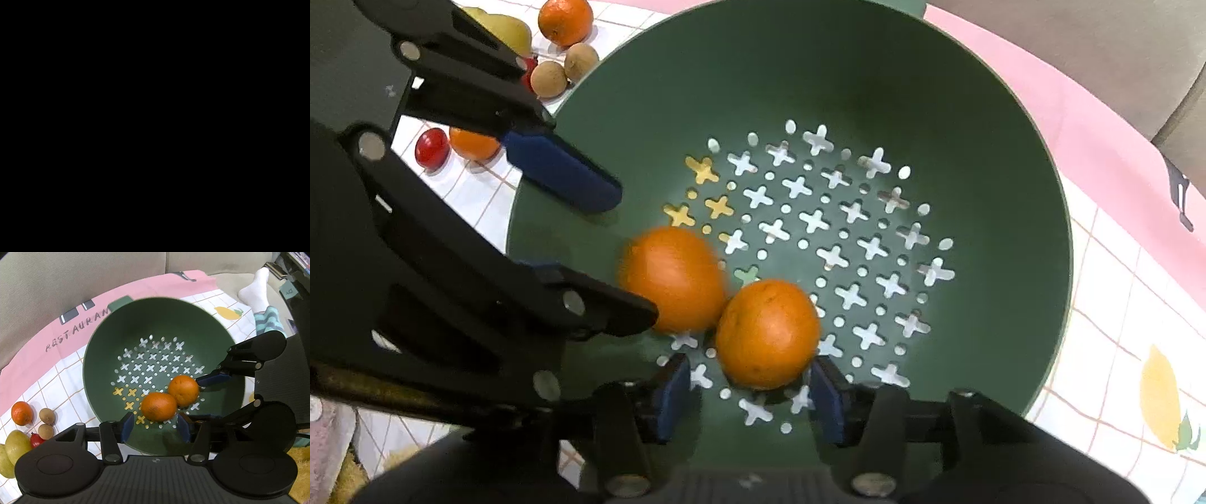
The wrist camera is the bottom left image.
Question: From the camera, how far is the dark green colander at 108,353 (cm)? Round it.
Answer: 19 centimetres

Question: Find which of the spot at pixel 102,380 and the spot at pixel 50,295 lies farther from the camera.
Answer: the spot at pixel 50,295

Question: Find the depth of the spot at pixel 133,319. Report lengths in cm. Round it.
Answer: 19 centimetres

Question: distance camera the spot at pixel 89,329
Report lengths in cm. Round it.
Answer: 24 centimetres

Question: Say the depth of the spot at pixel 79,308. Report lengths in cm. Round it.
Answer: 25 centimetres

